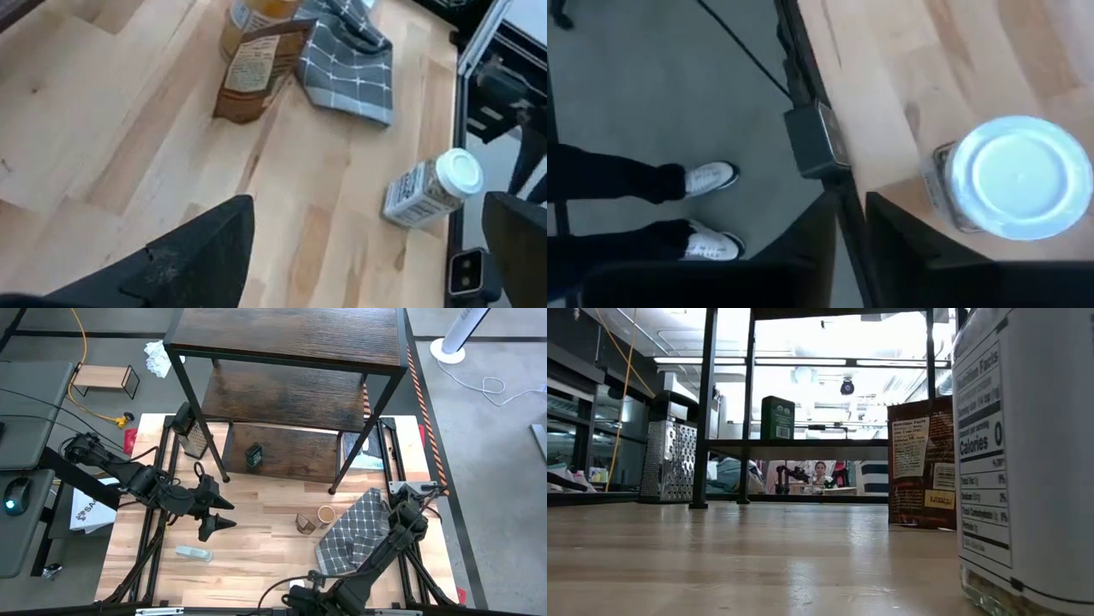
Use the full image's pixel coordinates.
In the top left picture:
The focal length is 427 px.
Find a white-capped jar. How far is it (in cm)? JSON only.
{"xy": [431, 189], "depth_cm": 39.1}
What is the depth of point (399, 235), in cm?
45.6
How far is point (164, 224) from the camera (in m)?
0.353
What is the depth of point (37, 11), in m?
0.392
